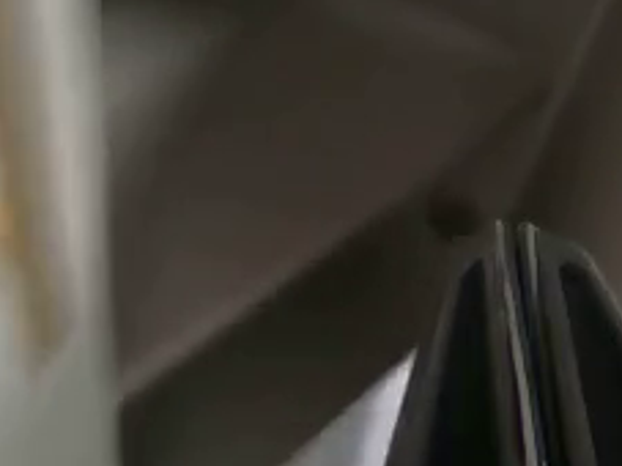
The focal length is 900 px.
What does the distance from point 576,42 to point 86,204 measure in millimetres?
374

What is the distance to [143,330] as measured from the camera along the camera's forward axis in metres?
0.409

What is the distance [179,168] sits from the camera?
18.73 inches

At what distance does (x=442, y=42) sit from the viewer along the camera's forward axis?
58.7cm

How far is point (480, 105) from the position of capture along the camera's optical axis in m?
0.556

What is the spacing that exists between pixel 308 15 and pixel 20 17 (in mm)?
376

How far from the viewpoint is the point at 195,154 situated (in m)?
0.485

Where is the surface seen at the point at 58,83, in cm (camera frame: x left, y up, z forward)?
(6.5, 3.9, 25.0)

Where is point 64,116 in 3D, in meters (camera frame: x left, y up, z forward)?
(0.066, 0.031, 0.259)

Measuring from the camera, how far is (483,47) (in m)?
0.590

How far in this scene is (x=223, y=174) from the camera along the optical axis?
0.479m

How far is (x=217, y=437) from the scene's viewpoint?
66.1cm

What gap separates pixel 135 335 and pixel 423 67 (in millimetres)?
266

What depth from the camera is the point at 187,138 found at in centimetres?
49.2

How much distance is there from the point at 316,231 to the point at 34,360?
17.3 centimetres

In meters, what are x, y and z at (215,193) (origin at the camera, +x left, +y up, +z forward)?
(0.047, 0.020, 0.470)
